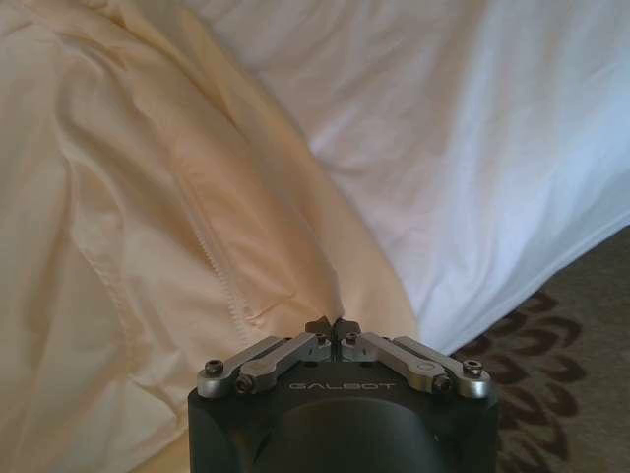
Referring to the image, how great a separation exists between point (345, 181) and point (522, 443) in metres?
0.638

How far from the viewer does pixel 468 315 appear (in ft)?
1.013

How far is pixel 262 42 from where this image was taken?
1.173 feet

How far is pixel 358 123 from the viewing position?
29.5 cm

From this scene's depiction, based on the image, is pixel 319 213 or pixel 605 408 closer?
pixel 319 213

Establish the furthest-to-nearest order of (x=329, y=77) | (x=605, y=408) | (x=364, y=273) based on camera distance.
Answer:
(x=605, y=408) > (x=329, y=77) > (x=364, y=273)

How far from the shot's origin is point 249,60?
1.165 feet

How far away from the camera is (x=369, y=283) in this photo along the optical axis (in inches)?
10.45

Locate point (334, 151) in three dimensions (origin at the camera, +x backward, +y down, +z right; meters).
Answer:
(-0.294, -0.066, 0.018)

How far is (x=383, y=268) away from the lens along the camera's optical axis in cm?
26.7

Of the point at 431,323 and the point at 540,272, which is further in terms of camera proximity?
the point at 540,272

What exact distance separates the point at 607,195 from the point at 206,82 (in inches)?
13.54

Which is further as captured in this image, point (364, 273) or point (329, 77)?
point (329, 77)

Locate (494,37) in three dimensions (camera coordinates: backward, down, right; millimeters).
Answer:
(-279, -146, 134)

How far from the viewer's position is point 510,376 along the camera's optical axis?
705 mm

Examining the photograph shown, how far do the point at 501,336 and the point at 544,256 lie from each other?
18.78 inches

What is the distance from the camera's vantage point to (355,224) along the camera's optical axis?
27.4 cm

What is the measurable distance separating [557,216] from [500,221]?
0.054 m

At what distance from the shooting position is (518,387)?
69.4 centimetres

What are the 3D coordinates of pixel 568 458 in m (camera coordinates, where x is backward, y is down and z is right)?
(-0.627, 0.362, 0.422)

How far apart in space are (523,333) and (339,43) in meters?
0.654

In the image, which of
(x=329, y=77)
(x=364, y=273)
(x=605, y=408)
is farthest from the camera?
(x=605, y=408)

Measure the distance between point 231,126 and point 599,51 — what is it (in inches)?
10.55
